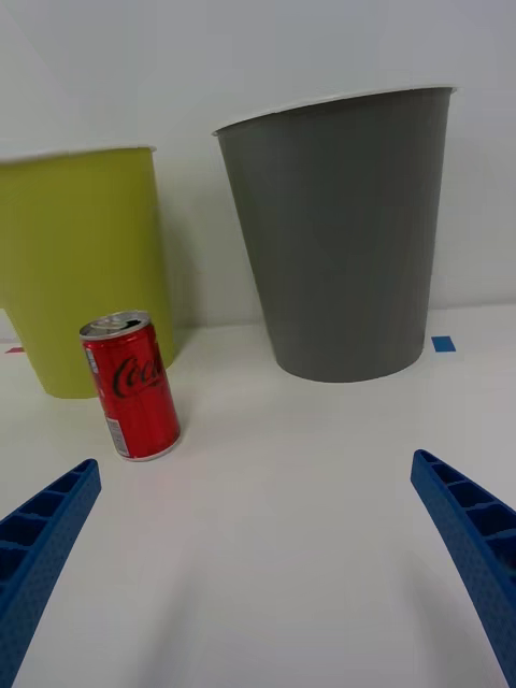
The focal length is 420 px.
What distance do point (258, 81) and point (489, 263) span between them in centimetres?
33.8

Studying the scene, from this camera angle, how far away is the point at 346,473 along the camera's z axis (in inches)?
10.98

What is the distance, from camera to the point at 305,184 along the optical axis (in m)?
0.318

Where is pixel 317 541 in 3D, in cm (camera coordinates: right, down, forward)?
(3.4, 10.9, 23.2)

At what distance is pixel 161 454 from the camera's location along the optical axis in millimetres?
324

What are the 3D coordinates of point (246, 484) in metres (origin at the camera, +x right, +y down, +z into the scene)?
(-0.007, 0.094, 0.283)

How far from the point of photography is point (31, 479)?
0.321 metres

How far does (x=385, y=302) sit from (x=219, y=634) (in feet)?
0.889

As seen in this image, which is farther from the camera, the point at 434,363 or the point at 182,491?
the point at 434,363

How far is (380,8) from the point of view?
0.412 m

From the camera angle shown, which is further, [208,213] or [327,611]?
[208,213]

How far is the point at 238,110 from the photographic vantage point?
0.470 m

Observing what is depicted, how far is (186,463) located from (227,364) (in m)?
0.166

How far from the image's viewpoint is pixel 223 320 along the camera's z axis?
0.589 m

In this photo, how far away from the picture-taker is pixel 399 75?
0.432 meters

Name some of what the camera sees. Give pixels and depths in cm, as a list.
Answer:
- gray bin (339, 232): 33.2 cm
- small red can (132, 386): 29.6 cm
- light green bin (81, 258): 38.0 cm

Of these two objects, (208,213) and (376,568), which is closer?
(376,568)

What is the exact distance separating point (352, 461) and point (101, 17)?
52.8cm
